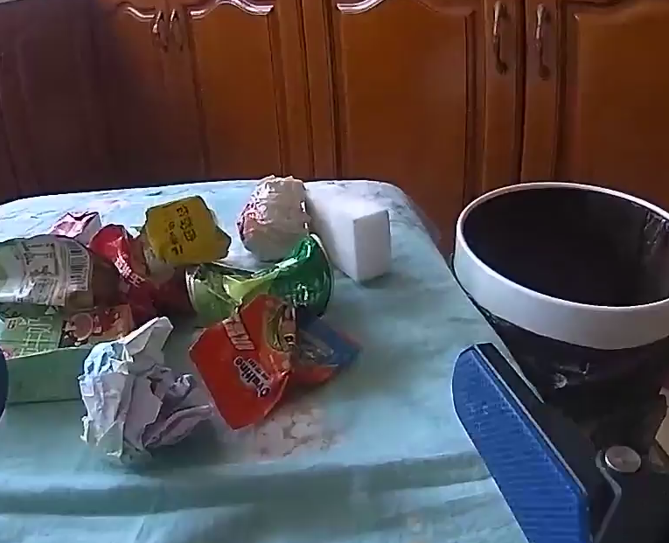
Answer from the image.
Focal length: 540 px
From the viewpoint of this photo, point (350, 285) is 35.8 cm away.
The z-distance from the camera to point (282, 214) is 37.6 cm.
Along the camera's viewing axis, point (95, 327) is 27.7 cm out.
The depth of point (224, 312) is 29.3 cm.
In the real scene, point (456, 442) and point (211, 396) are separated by 12.2 cm, point to point.
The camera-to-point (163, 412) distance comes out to 23.6 cm.
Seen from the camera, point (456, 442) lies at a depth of 23.4 cm.
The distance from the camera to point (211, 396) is 26.5 cm.
